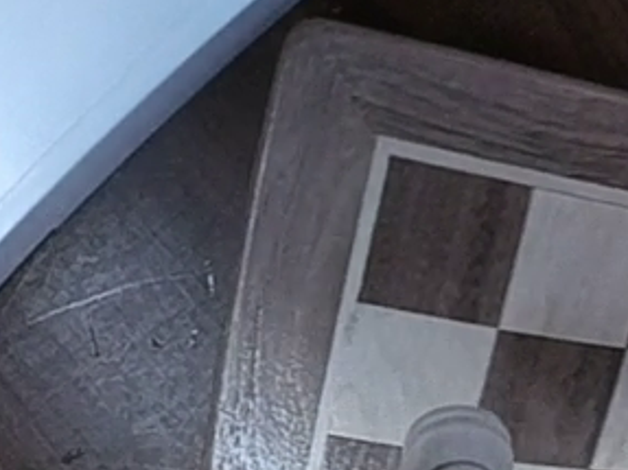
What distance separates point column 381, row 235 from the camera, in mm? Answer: ~148 millimetres
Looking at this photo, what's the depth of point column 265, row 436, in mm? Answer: ~157 millimetres
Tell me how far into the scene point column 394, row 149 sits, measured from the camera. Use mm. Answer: ~145 millimetres
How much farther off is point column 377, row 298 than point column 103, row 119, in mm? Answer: ~23 millimetres
